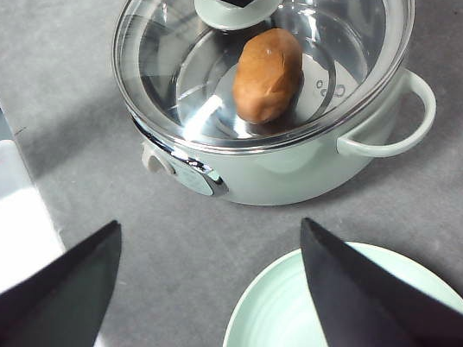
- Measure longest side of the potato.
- 8.9 cm
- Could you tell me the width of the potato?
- 5.6 cm
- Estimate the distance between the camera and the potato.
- 33.2 cm
